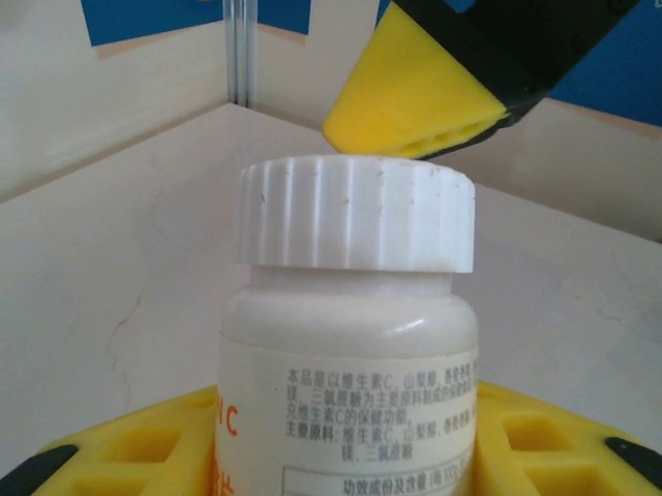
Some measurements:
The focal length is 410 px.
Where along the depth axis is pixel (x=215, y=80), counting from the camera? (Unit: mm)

700 mm.

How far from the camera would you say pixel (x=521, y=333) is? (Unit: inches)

14.9 in.

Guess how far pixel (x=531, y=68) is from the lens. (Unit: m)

0.143 m.

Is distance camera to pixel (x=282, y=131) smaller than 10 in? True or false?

False.

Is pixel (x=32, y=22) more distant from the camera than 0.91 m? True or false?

False.

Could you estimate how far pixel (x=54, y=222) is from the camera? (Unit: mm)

419 mm.

